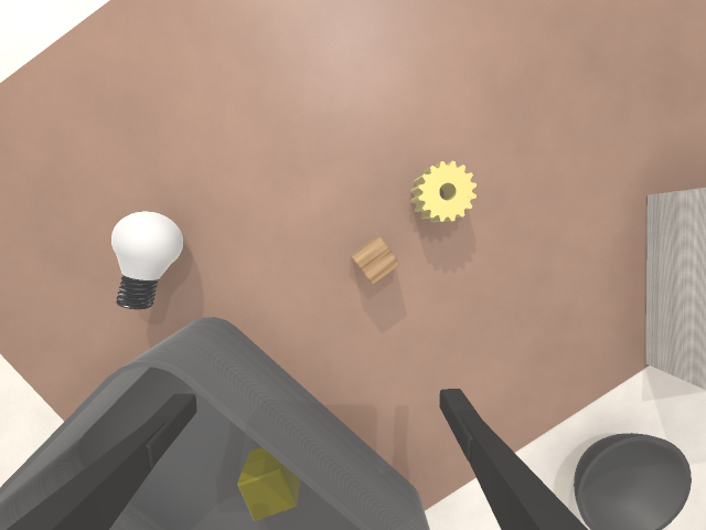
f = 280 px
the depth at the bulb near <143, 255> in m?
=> 0.142 m
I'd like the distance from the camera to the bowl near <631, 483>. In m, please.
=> 0.204 m
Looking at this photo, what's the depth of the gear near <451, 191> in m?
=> 0.162 m
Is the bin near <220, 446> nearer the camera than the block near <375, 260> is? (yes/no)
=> no
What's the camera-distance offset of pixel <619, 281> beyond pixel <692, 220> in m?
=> 0.029 m
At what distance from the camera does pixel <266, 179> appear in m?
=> 0.168 m
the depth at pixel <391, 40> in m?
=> 0.162 m
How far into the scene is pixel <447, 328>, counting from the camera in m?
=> 0.186 m
